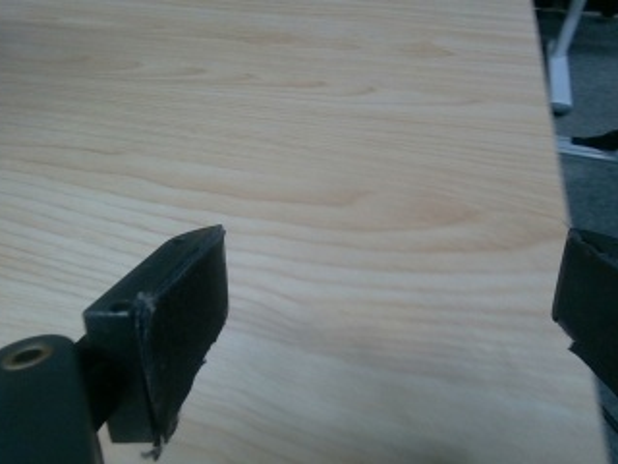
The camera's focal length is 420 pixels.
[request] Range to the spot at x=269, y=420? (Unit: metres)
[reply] Approx. 0.135 m.
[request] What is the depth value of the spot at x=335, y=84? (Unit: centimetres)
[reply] Approx. 27.4 cm.
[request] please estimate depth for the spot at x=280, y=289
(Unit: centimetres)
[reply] Approx. 16.8 cm.
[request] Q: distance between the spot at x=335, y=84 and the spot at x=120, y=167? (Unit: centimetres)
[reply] Approx. 13.9 cm.
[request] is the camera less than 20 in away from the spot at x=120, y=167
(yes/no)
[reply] Yes.
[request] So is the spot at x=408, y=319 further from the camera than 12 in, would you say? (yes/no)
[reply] No.
